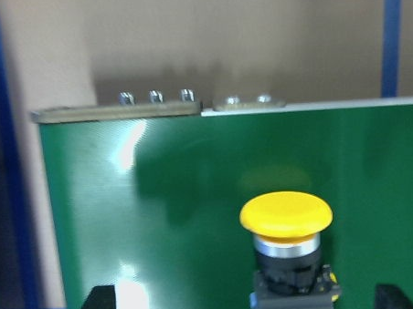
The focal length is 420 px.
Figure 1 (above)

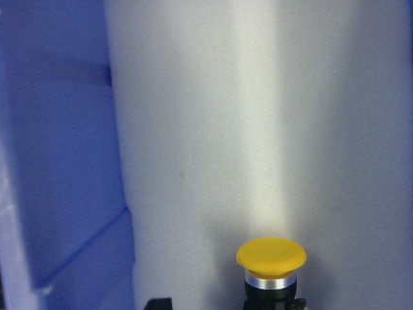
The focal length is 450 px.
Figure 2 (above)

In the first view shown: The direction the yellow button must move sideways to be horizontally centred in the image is left.
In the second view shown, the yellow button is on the right.
